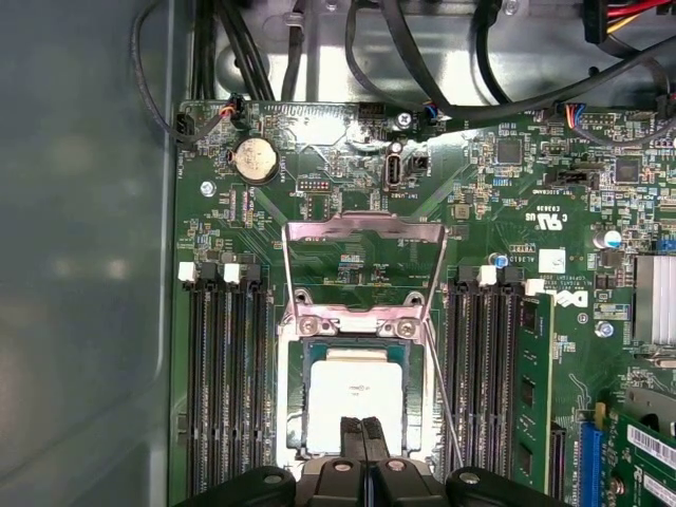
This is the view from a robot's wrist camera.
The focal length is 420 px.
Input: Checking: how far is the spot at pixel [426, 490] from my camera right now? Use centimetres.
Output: 9.4
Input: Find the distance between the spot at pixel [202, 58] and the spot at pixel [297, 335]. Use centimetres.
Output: 15.3
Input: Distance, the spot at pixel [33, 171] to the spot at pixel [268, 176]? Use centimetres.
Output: 10.1
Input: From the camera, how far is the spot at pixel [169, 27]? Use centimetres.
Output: 19.6
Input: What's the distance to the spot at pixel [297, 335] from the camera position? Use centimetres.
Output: 20.0
